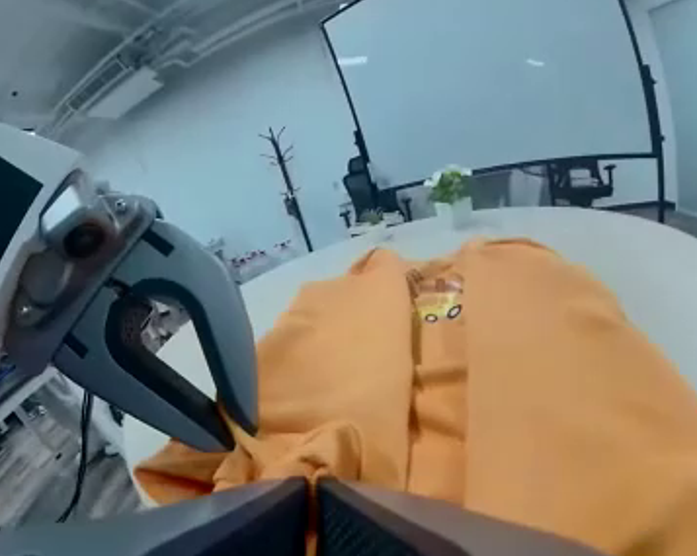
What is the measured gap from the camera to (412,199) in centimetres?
277.7

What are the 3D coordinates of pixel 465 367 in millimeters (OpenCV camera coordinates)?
(86, 62, 199)

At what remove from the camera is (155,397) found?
0.113 meters

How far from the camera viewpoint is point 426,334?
277 mm

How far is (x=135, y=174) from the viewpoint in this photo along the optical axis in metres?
3.415

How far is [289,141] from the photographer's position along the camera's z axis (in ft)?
10.238

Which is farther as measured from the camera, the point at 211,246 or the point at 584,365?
the point at 211,246

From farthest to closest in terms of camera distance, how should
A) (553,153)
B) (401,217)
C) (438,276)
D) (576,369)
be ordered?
1. (401,217)
2. (553,153)
3. (438,276)
4. (576,369)

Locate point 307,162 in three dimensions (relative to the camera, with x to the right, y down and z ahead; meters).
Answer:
(-0.427, -1.269, 3.173)

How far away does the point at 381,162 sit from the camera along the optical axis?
141.9cm

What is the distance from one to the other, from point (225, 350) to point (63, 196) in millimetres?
95

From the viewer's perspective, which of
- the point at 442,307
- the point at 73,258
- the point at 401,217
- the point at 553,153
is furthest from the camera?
the point at 401,217

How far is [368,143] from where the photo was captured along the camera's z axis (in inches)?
55.46

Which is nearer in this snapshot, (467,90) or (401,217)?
(467,90)

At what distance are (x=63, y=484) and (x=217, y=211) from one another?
3212 mm

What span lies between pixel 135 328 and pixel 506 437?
8.26 inches

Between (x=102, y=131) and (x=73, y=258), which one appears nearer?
(x=73, y=258)

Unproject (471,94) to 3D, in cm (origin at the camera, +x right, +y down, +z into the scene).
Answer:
(49.4, -74.6, 109.4)

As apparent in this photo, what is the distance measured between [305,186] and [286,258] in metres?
0.844

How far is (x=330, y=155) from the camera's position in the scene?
10.225 ft

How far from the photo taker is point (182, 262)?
122mm

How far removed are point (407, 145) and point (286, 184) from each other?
217.5cm

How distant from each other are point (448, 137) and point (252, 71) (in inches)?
110.26
